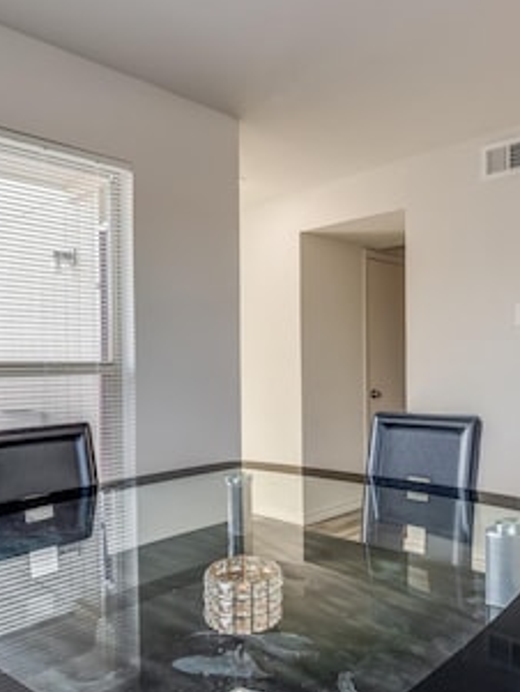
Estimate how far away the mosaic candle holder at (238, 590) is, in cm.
104.8
